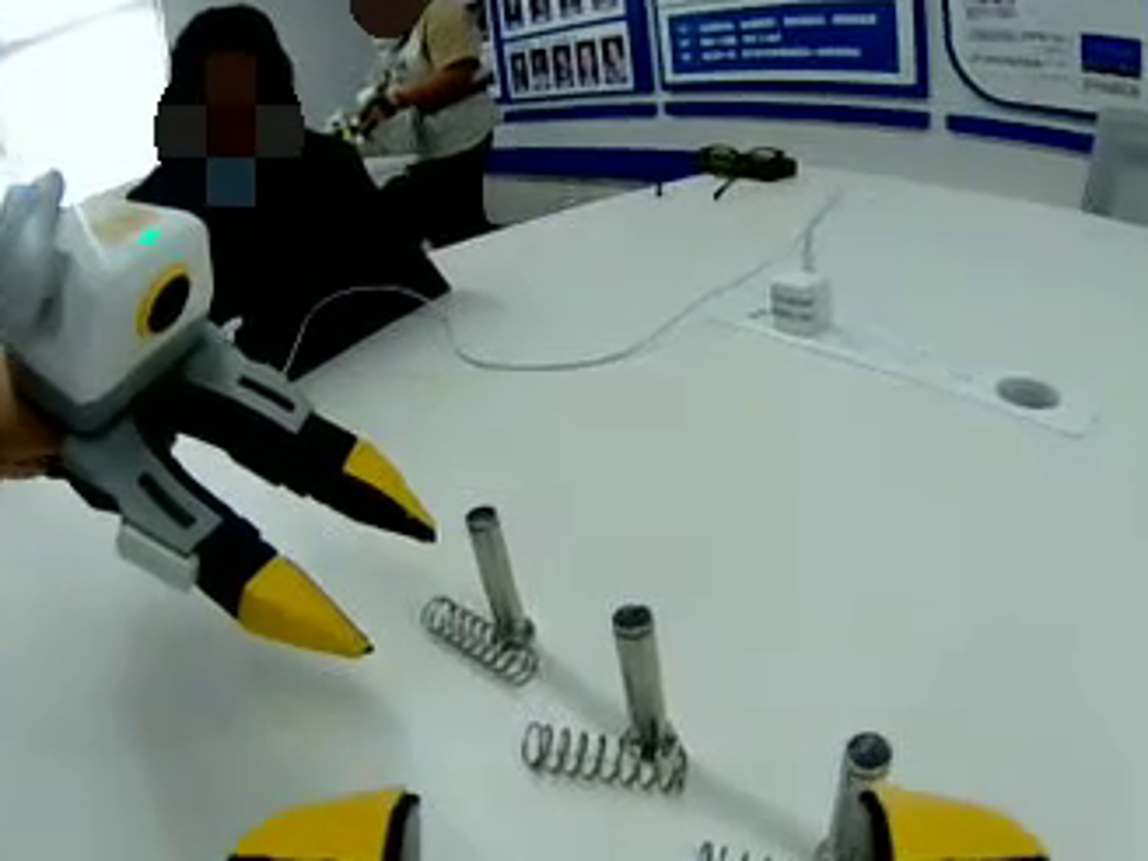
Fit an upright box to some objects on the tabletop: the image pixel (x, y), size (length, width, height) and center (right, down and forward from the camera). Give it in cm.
1. metal cylindrical pin: [635, 638]; [1.2, 1.1, 5.7]; [2.1, 7.8, 20.8] cm

